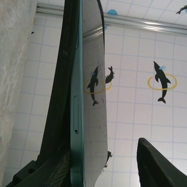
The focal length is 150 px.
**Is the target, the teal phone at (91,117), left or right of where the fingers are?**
left

